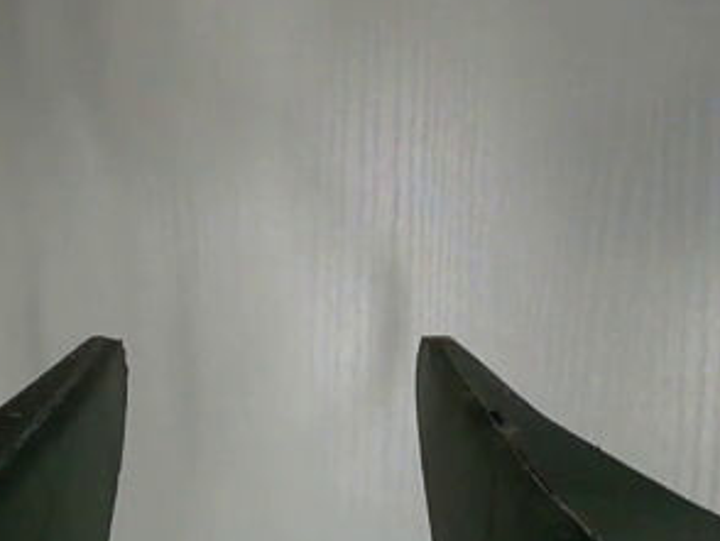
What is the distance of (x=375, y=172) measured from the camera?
25.9 cm

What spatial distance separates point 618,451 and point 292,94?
0.127 m

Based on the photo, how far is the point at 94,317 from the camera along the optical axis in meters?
0.330

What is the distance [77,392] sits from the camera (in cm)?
11.3

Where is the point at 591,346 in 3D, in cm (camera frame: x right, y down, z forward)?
(5.6, 1.8, 23.8)

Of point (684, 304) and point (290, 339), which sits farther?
point (290, 339)

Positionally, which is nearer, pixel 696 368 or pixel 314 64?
pixel 696 368

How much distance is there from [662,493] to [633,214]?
0.142 m

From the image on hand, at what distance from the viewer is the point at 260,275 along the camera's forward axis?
0.287 metres

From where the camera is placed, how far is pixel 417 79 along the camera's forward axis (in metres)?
0.246

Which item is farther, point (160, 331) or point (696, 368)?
point (160, 331)

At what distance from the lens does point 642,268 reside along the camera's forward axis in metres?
0.228

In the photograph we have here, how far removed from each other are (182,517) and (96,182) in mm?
118

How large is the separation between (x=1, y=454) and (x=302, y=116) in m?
0.184

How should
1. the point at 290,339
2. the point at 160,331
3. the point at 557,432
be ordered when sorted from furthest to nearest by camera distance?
the point at 160,331 > the point at 290,339 > the point at 557,432

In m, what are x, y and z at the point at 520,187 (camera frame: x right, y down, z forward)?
(0.039, -0.021, 0.238)

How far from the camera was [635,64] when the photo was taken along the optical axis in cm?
21.7

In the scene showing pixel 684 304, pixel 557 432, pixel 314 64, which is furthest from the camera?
pixel 314 64

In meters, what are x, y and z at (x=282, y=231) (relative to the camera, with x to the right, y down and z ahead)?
(-0.023, -0.012, 0.279)

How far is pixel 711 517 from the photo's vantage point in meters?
0.085

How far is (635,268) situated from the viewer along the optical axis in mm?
229

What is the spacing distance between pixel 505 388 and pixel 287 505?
0.196 m

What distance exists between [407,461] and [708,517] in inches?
7.60
